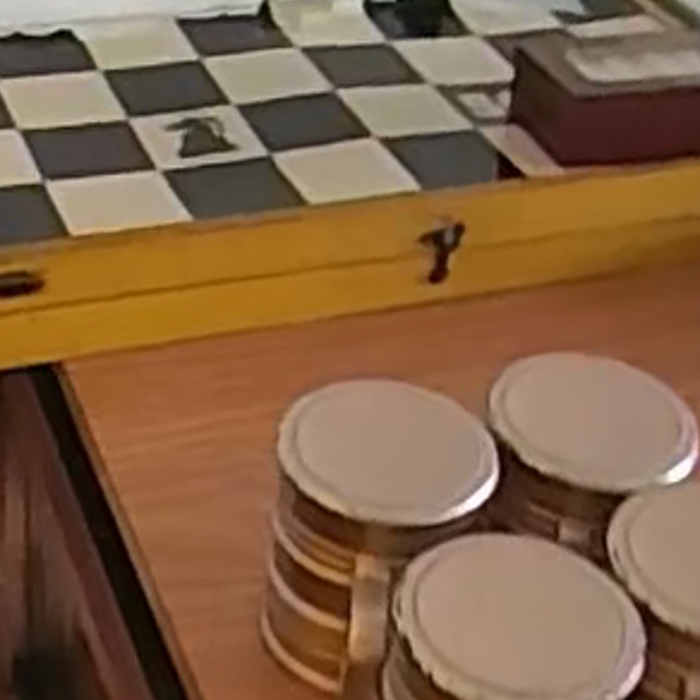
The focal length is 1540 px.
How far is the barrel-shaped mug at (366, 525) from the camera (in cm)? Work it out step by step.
Opposite edges: (340, 381), (340, 693)
Actual size ≈ 10.8 cm
Size in the image = 693 - 381 = 312 px
Distance from the camera = focal length × actual size / size in the image = 1540 × 10.8 / 312 = 53.3 cm
